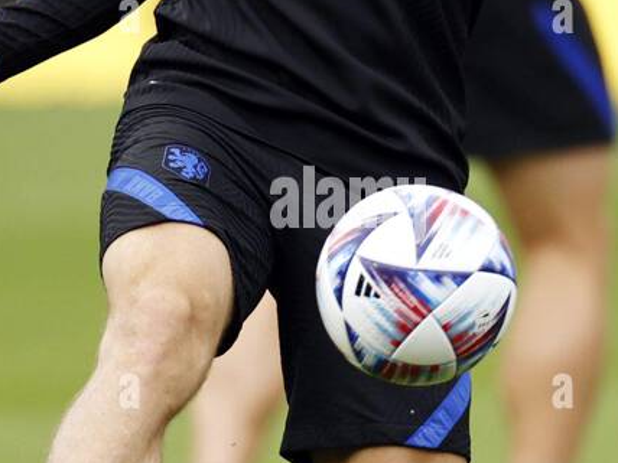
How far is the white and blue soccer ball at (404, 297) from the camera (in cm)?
425.4
